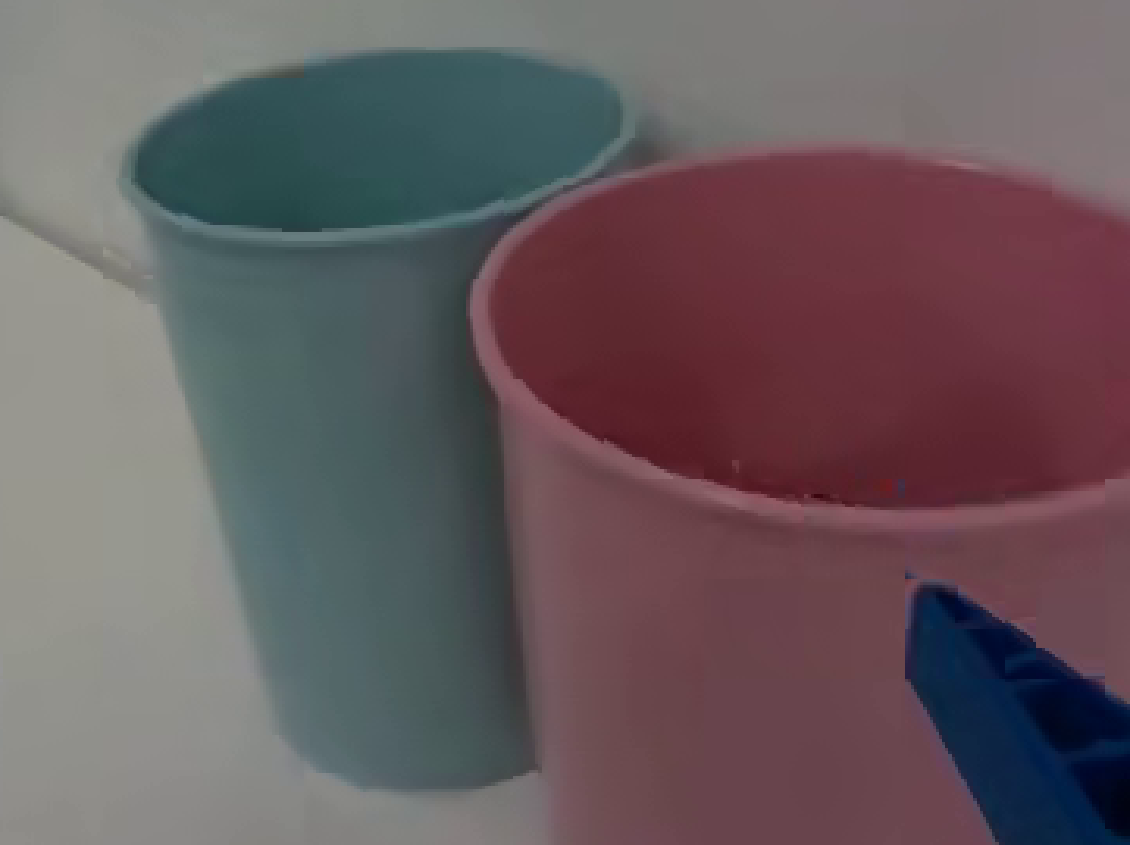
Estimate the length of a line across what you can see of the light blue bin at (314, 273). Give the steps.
True size ≈ 25.5 cm
Edge pixels: (283, 732), (397, 50)
Size in pixels = √((397 − 283)² + (732 − 50)²) = 691 px
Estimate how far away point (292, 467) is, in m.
0.371
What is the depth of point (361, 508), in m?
0.371
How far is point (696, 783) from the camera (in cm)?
26.2
